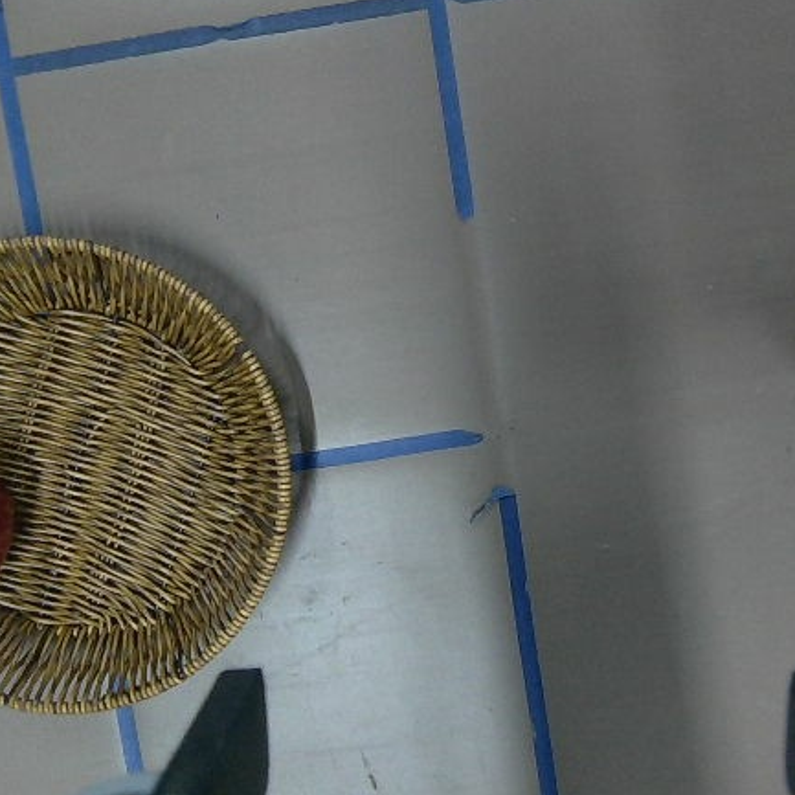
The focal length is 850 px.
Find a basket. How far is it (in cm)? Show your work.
Position in the image: (55, 360)
Opposite edges: (68, 241), (68, 711)
Size in the image = 711 - 241 = 470 px
Actual size ≈ 25.0 cm
Distance from the camera = focal length · actual size / size in the image = 850 · 25.0 / 470 = 45.2 cm
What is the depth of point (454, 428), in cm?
47.4
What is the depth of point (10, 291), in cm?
45.4
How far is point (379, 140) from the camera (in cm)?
46.3
